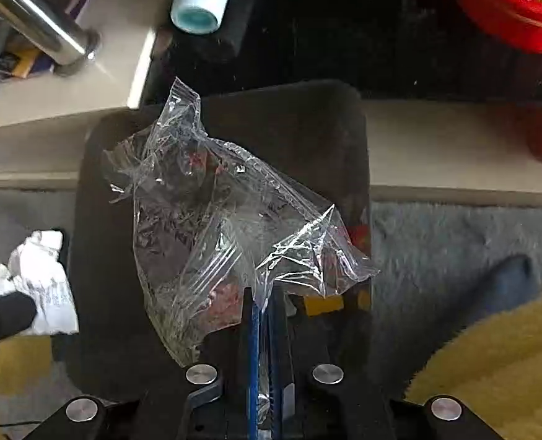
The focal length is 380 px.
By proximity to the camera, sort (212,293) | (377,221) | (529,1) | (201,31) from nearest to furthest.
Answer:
(212,293), (529,1), (201,31), (377,221)

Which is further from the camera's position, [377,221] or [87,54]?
[377,221]

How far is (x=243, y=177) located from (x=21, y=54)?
0.34 meters

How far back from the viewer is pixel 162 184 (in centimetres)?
13.6

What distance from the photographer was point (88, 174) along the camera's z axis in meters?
0.24

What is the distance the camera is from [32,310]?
0.13 metres

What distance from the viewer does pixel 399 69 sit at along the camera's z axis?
0.22 metres

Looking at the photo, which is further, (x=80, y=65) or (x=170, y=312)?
(x=80, y=65)

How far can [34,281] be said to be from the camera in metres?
0.13

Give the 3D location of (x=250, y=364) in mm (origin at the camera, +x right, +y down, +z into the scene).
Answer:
(-5, 34, 86)

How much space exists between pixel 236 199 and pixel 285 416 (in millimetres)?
73

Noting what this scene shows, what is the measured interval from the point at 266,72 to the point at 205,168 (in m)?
0.14

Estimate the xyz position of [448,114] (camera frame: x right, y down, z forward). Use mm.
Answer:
(167, -97, 320)

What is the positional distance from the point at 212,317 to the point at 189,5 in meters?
0.21

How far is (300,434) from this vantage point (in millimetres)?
66

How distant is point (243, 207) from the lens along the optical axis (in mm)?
123

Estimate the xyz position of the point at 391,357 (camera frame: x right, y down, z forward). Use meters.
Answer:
(0.128, 0.146, 0.372)

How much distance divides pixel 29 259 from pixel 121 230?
0.09m

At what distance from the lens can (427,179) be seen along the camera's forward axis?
0.35 meters

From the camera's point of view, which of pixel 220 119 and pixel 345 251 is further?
pixel 220 119

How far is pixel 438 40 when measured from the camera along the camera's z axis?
0.22 meters

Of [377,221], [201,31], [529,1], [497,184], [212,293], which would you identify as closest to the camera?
[212,293]

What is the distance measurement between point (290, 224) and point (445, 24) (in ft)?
0.66
